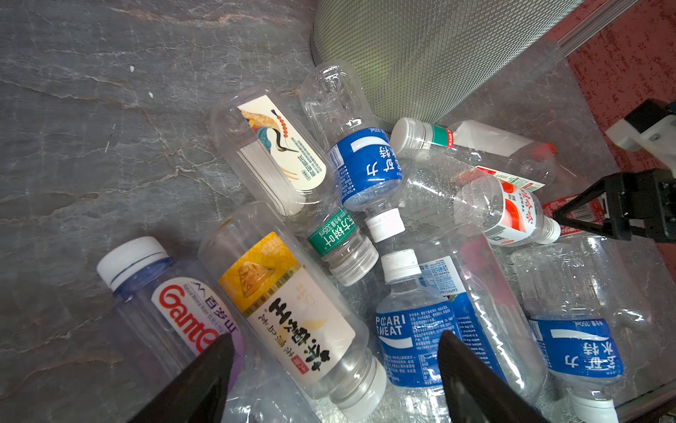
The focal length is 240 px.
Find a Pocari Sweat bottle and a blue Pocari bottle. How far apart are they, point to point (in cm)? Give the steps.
Pocari Sweat bottle: pixel (336, 108), depth ≈ 21.2 cm
Blue Pocari bottle: pixel (414, 313), depth ≈ 17.3 cm
Gap across the image ≈ 16.5 cm
Depth gap = 21.2 − 17.3 = 3.9 cm
Distance = √(gap across the image² + depth gap²) = √(16.5² + 3.9²) = 17.0 cm
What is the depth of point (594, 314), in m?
0.240
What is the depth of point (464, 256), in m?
0.204
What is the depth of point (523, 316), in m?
0.203
